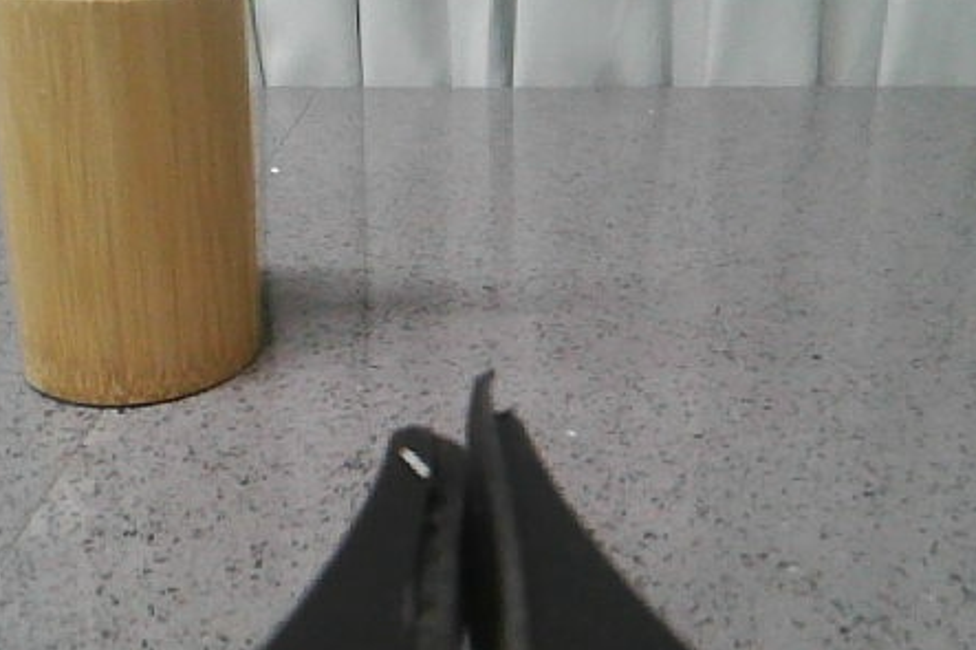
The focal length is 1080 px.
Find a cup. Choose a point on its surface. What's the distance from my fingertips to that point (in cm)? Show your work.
Where the fingertips would meet: pixel (468, 505), depth ≈ 11.7 cm
Cup: pixel (117, 67), depth ≈ 31.4 cm
Forward = object depth − fingertip depth = 31.4 − 11.7 = 19.7 cm
Right of the fingertips ≈ -9.6 cm
Down from the fingertips ≈ -7.3 cm
Distance = √(forward² + right² + down²) = √(19.7² + (-9.6)² + (-7.3)²) = 23.1 cm
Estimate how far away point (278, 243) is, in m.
0.488
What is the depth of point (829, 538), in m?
0.282
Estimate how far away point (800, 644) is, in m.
0.247
